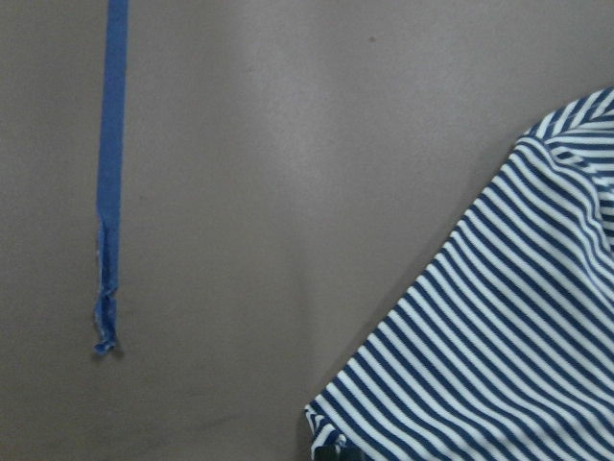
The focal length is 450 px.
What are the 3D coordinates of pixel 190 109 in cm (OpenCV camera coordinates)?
(-5.3, -5.6, 20.3)

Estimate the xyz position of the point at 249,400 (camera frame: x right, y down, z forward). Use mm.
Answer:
(-23, 66, 175)

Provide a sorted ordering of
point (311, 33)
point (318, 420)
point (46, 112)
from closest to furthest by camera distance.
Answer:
point (318, 420) → point (46, 112) → point (311, 33)

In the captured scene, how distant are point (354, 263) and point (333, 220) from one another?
21mm

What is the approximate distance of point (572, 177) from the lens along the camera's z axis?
199mm

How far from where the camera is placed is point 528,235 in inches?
7.79

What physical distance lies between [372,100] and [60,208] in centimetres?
14.6

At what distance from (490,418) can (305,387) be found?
0.245 feet

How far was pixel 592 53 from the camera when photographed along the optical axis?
0.228 metres

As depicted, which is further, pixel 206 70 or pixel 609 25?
pixel 609 25

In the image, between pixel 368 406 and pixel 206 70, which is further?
pixel 206 70

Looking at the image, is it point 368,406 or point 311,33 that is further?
point 311,33

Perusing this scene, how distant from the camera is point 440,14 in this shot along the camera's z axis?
226 millimetres

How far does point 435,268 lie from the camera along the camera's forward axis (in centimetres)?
19.2

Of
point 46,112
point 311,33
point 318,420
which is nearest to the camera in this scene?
point 318,420

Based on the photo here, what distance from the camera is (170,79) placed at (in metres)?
0.205

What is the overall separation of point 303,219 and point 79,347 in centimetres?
10.3

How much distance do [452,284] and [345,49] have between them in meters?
0.122

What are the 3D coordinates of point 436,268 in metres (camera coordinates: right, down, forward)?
(0.056, 0.015, 0.192)

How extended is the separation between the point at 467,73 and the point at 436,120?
0.104 ft

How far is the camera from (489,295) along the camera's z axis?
192 mm

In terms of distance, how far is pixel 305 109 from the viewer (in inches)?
8.16

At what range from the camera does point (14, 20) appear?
0.207 m
